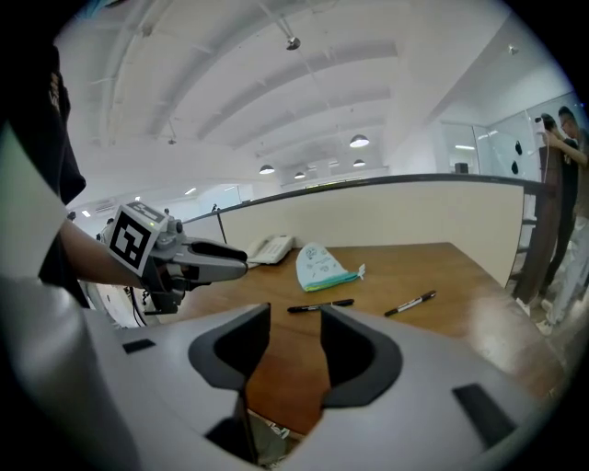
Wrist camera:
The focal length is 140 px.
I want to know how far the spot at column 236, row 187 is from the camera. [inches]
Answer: About 195.2 in from the camera.
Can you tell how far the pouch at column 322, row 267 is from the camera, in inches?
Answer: Around 15.8 in.
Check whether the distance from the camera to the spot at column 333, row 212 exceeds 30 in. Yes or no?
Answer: no
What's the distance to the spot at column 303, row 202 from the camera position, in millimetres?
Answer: It's 625 mm away.
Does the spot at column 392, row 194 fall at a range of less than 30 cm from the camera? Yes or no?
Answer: no
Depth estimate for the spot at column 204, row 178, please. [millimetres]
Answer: Estimated at 3751 mm.
